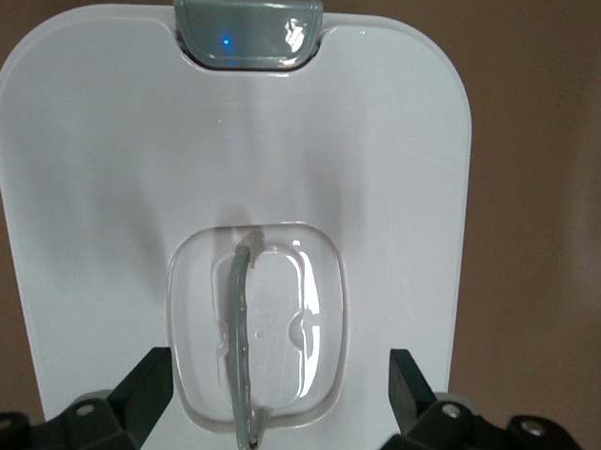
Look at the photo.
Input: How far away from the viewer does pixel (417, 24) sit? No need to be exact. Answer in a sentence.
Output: The depth is 0.33 metres.
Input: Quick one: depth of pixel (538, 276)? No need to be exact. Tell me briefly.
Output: About 0.40 metres.
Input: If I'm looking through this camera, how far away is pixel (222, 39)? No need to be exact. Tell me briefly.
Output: Roughly 0.16 metres.
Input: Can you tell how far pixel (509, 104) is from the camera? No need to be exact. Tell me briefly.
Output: 0.35 metres, roughly.
